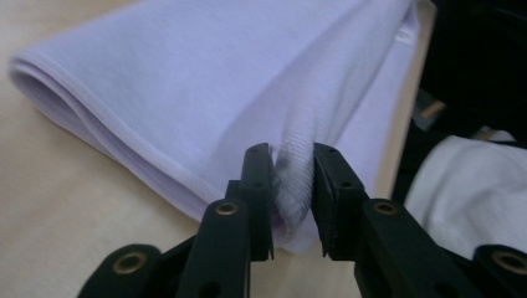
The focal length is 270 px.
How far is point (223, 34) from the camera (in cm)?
20.2
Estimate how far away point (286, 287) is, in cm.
13.0
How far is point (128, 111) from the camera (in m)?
0.13
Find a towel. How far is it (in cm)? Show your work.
Location: (182, 81)
Edges: (59, 125), (389, 125)
Size in pixels = 389 - 59 = 330 px
Physical size ≈ 21.8 cm
Depth = focal length × physical size / size in pixels = 270 × 21.8 / 330 = 17.8 cm
